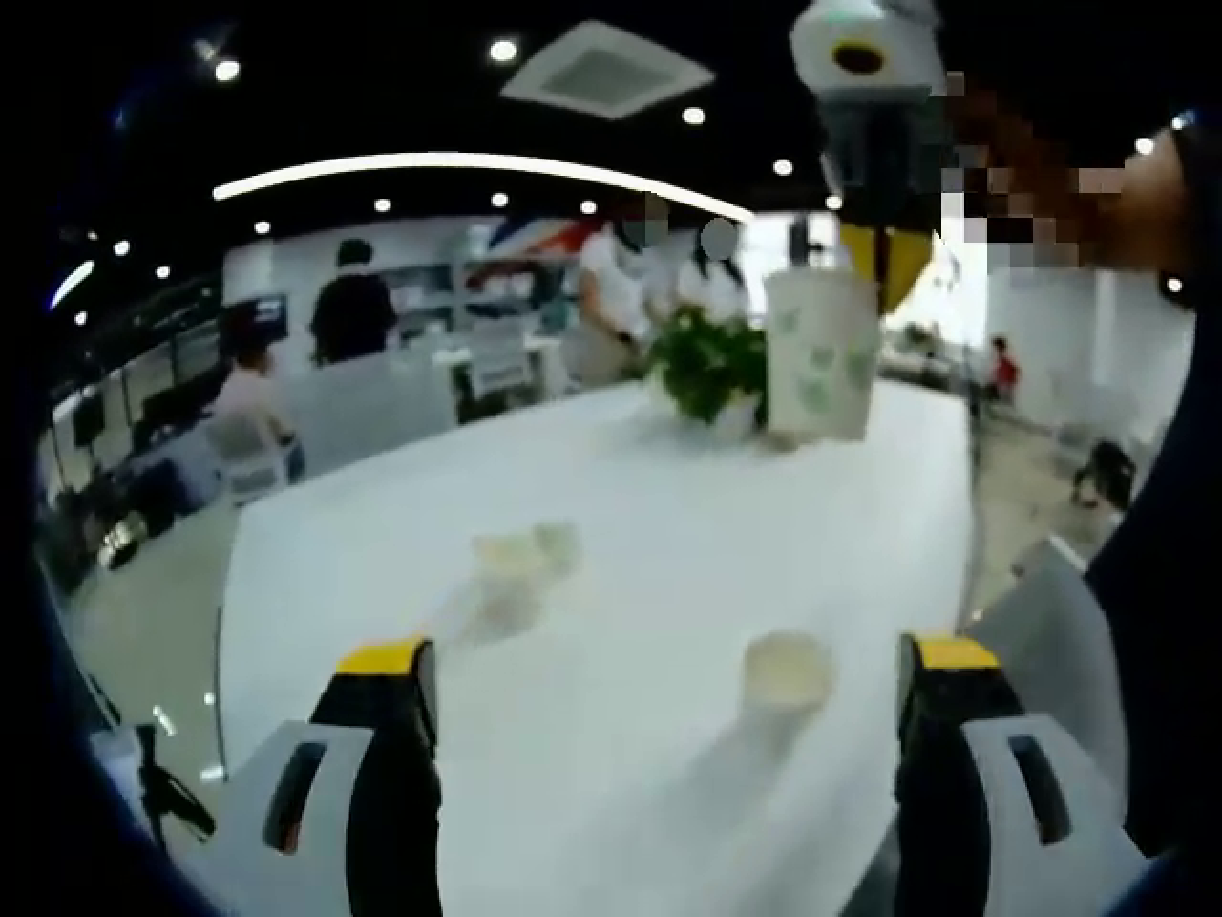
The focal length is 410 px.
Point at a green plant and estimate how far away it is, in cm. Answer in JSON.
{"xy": [711, 363], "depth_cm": 76.9}
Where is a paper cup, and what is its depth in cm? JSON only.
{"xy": [825, 333], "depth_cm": 17.1}
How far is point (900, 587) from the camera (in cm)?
44.4
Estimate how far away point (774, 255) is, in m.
5.461
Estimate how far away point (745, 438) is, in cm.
95.7
